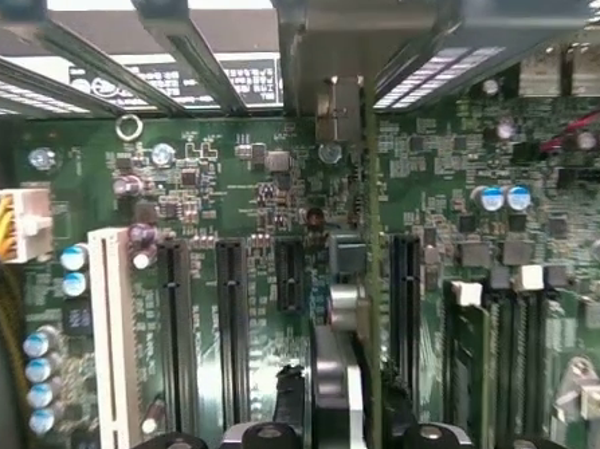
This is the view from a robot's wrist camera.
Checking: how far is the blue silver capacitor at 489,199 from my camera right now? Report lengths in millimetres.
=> 183 mm
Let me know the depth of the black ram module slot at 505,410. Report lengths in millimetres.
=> 197 mm
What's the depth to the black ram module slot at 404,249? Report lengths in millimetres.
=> 183 mm
